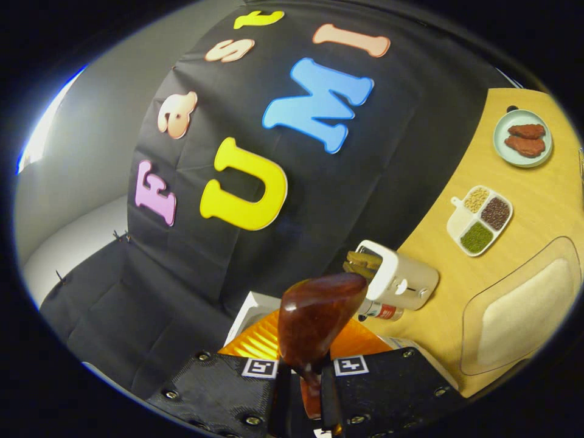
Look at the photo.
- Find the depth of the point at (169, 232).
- It's about 0.800 metres away.
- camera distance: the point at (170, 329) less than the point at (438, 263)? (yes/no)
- No.
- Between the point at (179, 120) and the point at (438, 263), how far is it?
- I get 1.048 metres.
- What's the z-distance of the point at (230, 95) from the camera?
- It's about 0.549 metres away.
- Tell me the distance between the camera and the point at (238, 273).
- The camera is 0.799 metres from the point at (238, 273).
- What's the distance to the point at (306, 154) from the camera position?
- 0.594 metres, roughly.
